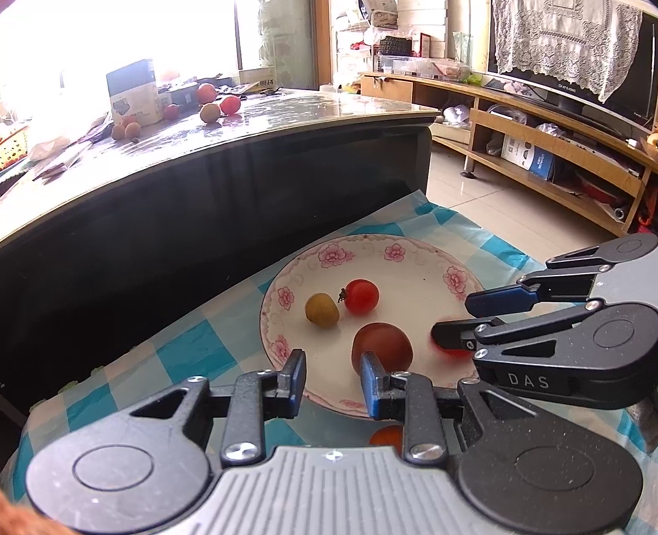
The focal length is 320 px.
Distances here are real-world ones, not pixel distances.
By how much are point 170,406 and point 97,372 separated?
22.9 centimetres

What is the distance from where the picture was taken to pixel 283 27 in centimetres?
213.7

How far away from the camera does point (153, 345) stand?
0.25 m

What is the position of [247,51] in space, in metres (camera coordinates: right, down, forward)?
(-0.671, -1.792, 2.104)

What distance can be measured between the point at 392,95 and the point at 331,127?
1450 mm

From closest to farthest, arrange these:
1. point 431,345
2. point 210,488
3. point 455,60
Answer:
point 210,488 < point 431,345 < point 455,60

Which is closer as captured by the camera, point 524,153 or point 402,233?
point 402,233

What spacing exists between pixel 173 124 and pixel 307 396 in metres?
0.41

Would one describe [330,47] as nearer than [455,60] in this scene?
No

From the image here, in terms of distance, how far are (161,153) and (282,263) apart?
161 millimetres

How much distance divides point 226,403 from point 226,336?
17.6 cm

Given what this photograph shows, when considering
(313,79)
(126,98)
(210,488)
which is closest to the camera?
(210,488)

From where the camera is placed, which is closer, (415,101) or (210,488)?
(210,488)

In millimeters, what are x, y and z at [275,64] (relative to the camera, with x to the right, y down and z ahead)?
(-469, -1765, 2294)

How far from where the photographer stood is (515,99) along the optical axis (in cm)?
91.5

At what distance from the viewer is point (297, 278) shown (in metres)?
0.28

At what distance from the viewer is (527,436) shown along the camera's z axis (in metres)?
0.05

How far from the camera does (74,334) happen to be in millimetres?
224

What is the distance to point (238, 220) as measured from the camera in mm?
276

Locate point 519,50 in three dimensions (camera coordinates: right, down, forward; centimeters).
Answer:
(76.7, -90.0, 87.9)

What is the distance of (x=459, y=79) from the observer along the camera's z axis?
1.29 meters

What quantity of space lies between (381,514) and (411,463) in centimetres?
1.7

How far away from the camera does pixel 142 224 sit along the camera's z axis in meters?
0.22
